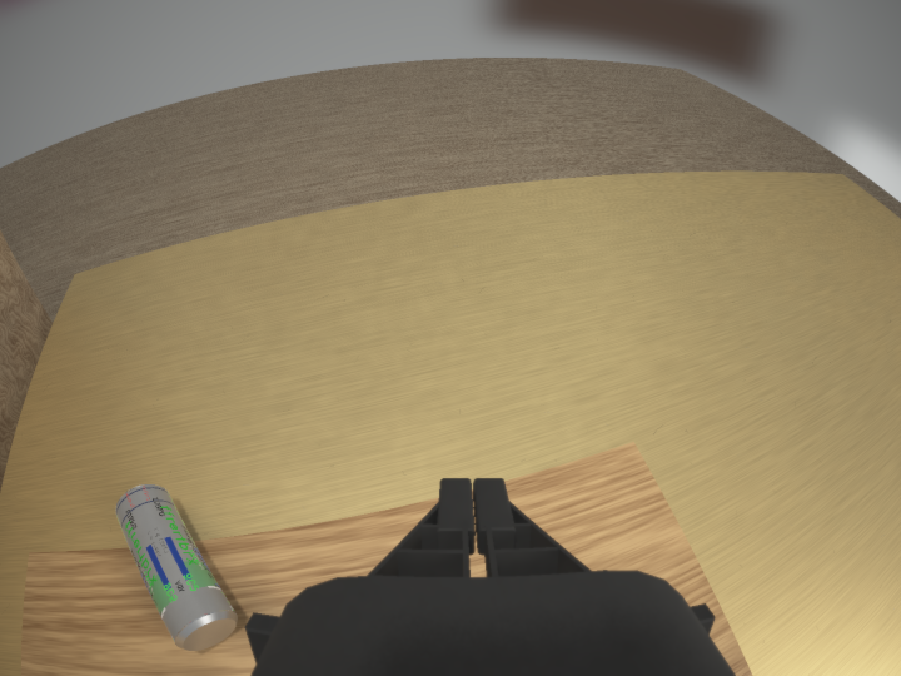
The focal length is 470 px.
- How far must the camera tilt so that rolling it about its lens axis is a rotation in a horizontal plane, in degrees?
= 44
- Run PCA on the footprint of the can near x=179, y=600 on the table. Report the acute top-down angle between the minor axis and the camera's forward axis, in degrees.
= 47
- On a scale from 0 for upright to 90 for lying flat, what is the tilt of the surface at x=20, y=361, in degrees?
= 0
